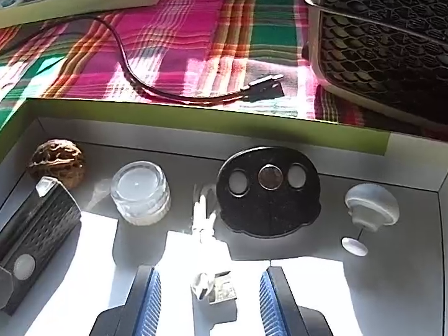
The grey desk fan seen at (x=414, y=4) is the target; the vertical direction the white knob seen at (x=370, y=207) needs to travel in the image is up.
In image terms, the vertical direction the walnut seen at (x=58, y=157) must move to reach the grey desk fan seen at (x=414, y=4) is up.
To reach the white knob seen at (x=370, y=207), the walnut seen at (x=58, y=157) would have to move horizontally in the image, toward the right.
Which way the grey desk fan seen at (x=414, y=4) moves to reach the walnut seen at (x=58, y=157), left or right in the image: left.
